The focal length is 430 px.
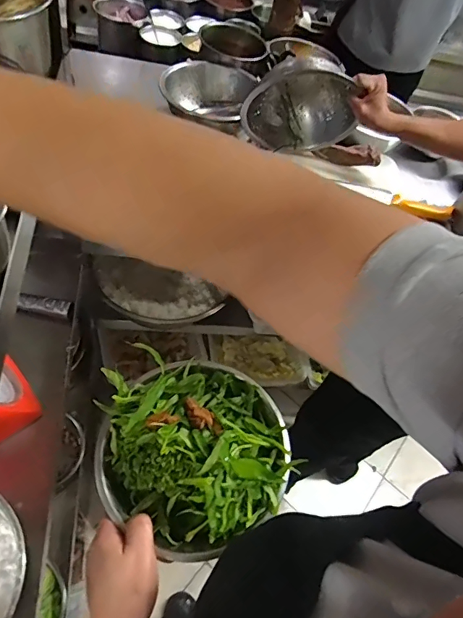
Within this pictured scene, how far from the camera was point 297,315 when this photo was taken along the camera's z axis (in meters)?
0.235

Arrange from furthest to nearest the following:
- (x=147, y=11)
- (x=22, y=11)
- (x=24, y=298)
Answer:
(x=147, y=11), (x=24, y=298), (x=22, y=11)

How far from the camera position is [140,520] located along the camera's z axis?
1.426ft

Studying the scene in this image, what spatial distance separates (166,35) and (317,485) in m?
1.436

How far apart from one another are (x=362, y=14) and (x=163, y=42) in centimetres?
66.4

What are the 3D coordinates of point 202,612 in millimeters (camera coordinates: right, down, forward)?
(-21, 220, 313)

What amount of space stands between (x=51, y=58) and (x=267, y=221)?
0.375 m

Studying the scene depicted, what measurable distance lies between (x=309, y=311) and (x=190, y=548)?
351mm

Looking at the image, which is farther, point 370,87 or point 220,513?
point 370,87

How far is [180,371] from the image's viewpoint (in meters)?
0.527

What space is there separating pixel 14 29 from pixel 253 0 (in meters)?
1.388

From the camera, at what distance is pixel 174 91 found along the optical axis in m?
1.000

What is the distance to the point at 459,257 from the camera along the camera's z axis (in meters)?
0.189

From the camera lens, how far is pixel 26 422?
1.892 ft

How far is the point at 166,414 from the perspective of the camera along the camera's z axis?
0.459 meters

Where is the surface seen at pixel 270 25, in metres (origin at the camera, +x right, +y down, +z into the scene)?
(0.117, -0.858, 1.311)

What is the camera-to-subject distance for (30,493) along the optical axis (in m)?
0.573

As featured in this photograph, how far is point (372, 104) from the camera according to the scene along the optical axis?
780 millimetres

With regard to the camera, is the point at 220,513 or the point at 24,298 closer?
the point at 220,513

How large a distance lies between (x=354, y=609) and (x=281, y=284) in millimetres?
184

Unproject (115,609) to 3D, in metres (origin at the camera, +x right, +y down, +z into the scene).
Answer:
(-0.102, 0.263, 0.379)

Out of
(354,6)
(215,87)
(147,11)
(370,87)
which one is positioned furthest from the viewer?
(354,6)

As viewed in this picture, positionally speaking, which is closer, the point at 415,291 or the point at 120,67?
the point at 415,291
